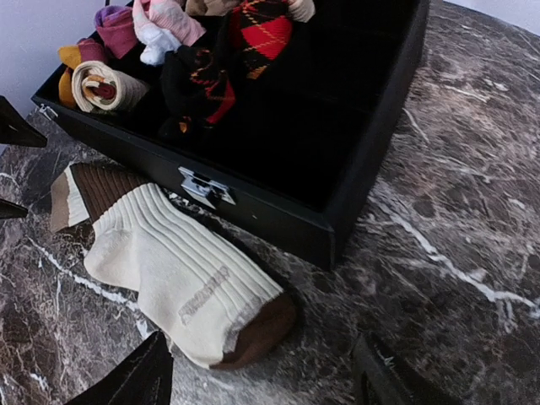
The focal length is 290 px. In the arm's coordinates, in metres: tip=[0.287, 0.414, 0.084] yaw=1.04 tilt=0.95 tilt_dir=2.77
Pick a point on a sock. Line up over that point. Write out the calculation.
Sock: pixel (205, 293)
Where the gripper would land: (290, 346)
Offset right in the picture: about -0.051 m
Offset up in the picture: about 0.034 m
Picture right, in the arm's axes = (cos(yaw), sin(yaw)) = (cos(1.04), sin(1.04)) = (0.506, 0.862)
Picture up, in the arm's axes = (-sin(yaw), cos(yaw)) = (-0.862, 0.506)
Move = offset right * picture right + offset up * picture up = -0.051 * (0.506, 0.862) + 0.034 * (-0.862, 0.506) = (-0.055, -0.027) m
Target = tip + move = (0.287, 0.414) + (-0.055, -0.027) = (0.232, 0.387) m
Length of the move = sqrt((-0.055)^2 + (-0.027)^2) = 0.061 m
Lined up before the move (within 0.02 m)? 0.061 >= 0.02, so no
